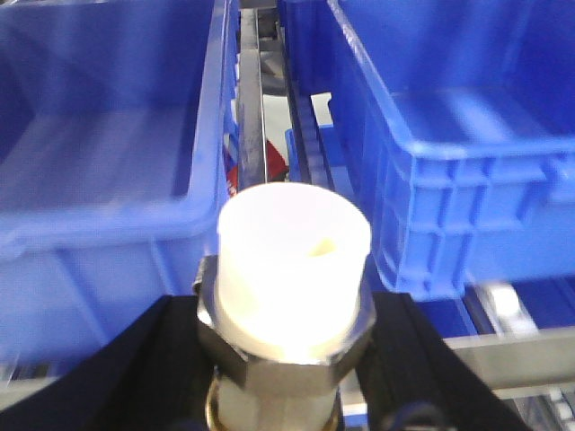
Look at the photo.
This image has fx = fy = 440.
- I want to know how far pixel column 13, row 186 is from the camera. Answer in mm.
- 562 millimetres
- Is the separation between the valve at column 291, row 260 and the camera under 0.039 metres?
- No
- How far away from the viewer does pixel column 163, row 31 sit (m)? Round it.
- 0.62 metres
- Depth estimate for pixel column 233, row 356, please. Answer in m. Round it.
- 0.09 metres
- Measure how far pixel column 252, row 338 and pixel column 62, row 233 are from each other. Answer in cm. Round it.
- 21 centimetres
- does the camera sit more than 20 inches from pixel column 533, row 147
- No
